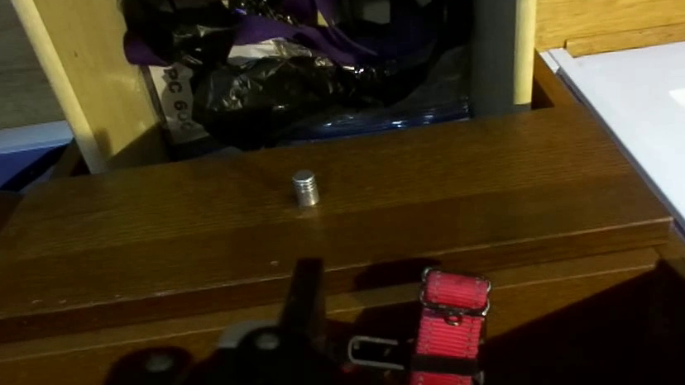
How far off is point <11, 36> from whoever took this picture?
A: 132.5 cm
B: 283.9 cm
A
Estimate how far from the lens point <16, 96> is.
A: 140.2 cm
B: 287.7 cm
A
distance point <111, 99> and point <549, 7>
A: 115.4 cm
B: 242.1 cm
A
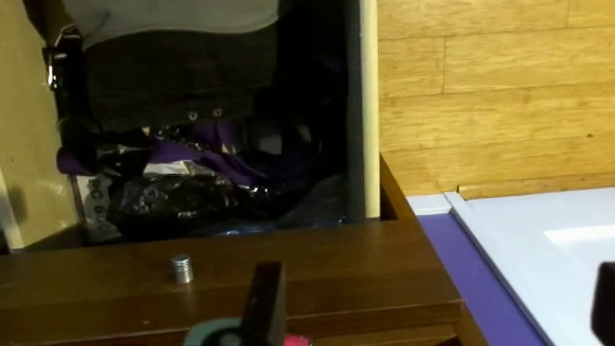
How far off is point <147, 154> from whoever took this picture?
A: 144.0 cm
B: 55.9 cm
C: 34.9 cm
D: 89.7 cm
B
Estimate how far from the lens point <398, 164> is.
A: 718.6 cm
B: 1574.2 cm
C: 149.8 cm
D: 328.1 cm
C
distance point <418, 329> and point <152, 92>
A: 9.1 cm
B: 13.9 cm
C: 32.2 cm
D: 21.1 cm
C
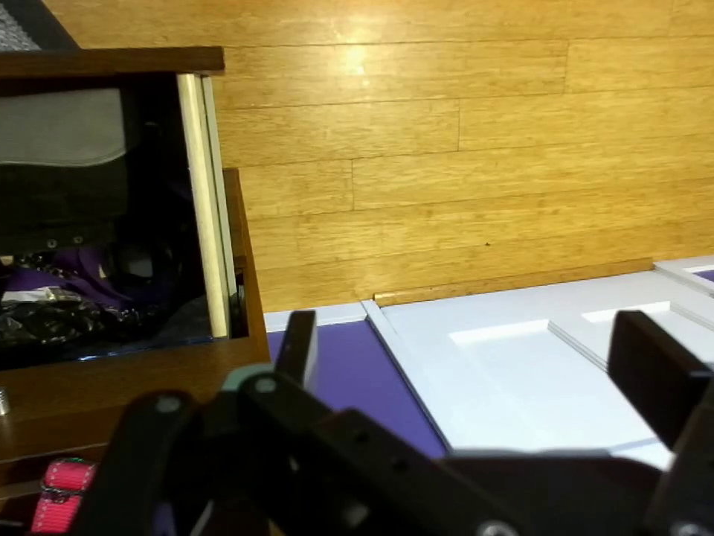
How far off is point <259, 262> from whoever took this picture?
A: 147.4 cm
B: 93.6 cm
A
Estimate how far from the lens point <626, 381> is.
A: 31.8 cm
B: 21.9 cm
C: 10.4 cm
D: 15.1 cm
D
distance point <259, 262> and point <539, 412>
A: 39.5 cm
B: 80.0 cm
B
